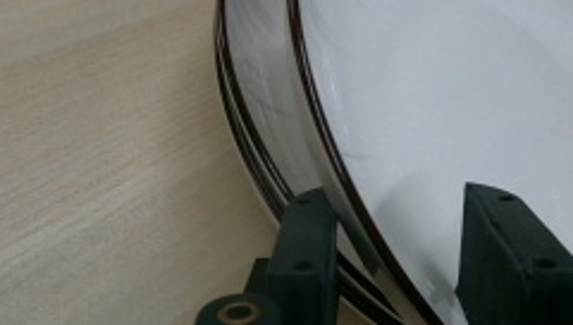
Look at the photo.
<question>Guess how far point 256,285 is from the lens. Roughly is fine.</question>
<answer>Estimated at 8 cm.</answer>
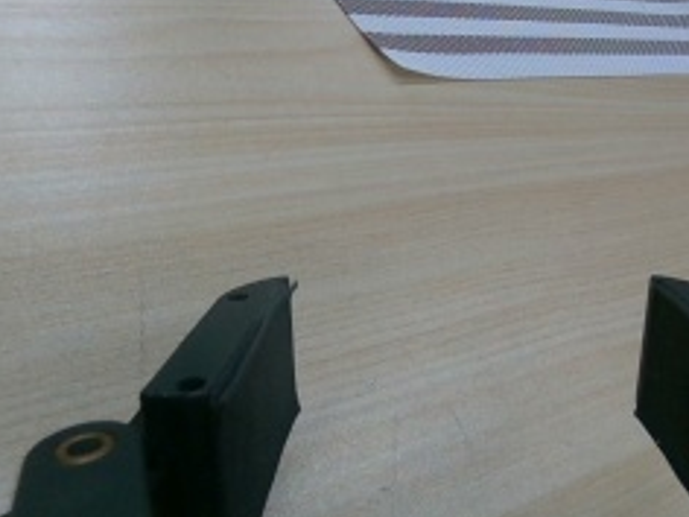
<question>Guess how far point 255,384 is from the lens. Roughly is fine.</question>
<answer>Estimated at 8 cm.</answer>
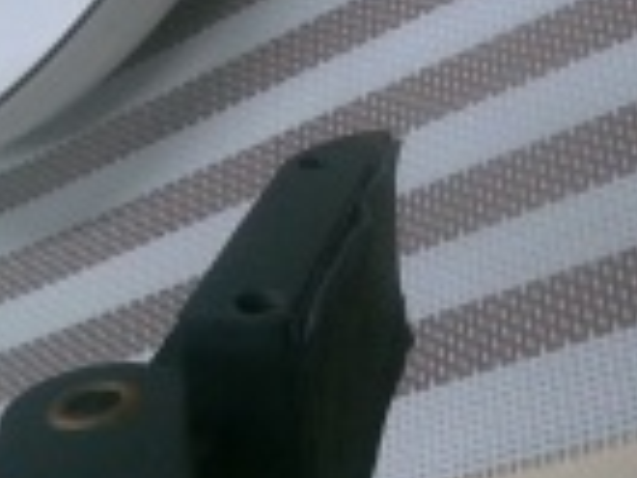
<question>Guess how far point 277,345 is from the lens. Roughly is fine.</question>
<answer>Estimated at 7 cm.</answer>
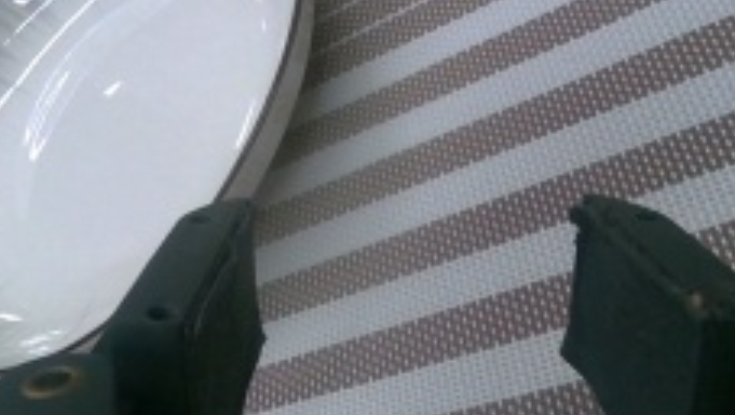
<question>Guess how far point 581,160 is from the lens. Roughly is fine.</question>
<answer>Estimated at 16 cm.</answer>
